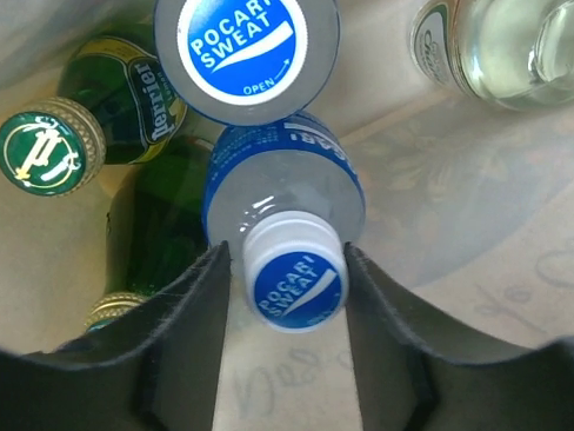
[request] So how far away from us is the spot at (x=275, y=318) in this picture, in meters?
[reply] 0.132 m
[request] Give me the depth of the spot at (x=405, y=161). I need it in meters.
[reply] 0.268 m
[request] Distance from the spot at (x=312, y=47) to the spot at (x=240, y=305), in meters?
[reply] 0.117 m
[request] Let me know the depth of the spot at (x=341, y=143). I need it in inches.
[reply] 12.2 in
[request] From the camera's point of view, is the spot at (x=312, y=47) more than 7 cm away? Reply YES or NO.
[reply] YES
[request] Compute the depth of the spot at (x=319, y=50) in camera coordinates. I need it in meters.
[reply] 0.140 m
